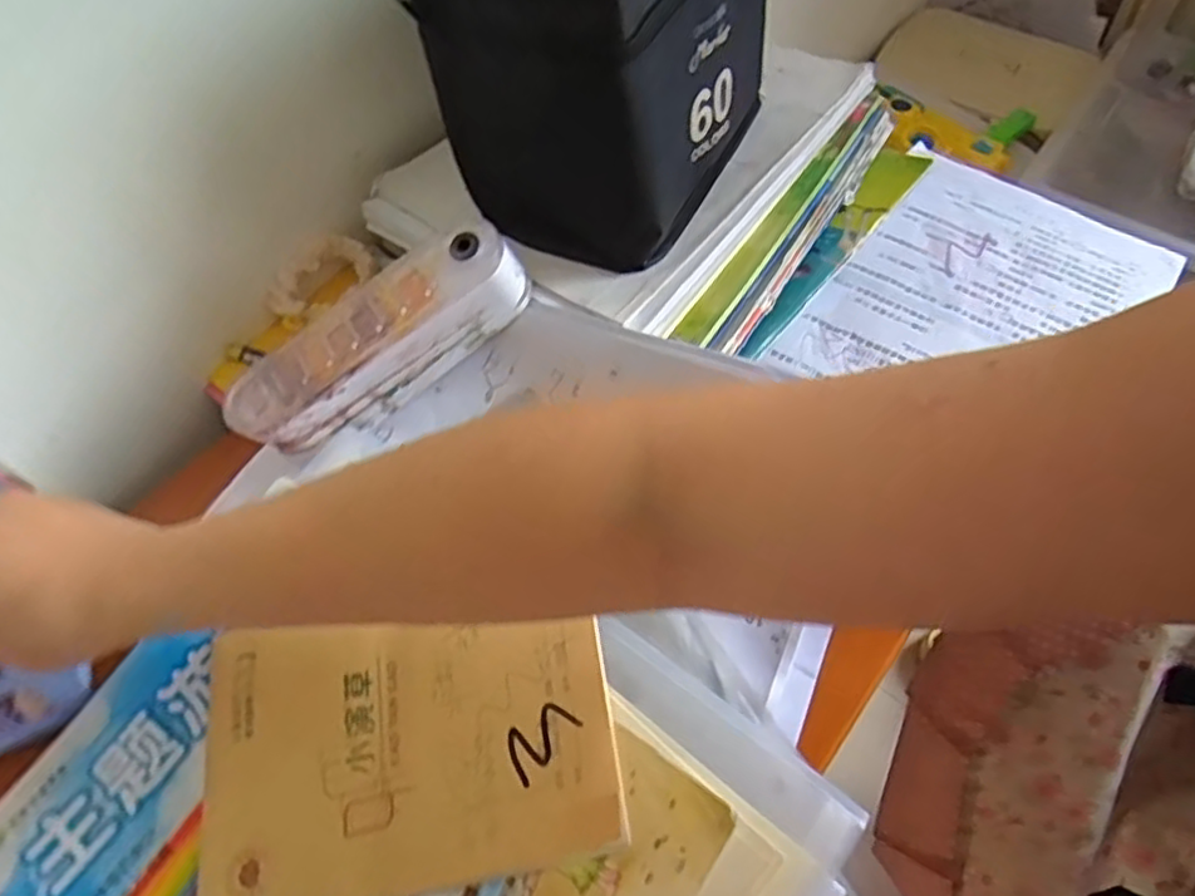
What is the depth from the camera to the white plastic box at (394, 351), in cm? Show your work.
Opposite edges: (235, 433), (512, 249)
Physical size across the line of sight: about 18.2 cm
Size in the image = sqrt((512 - 235)^2 + (433 - 249)^2) = 333 px
Focal length: about 770 px
Depth = focal length * physical size / size in the image = 770 * 18.2 / 333 = 42.1 cm
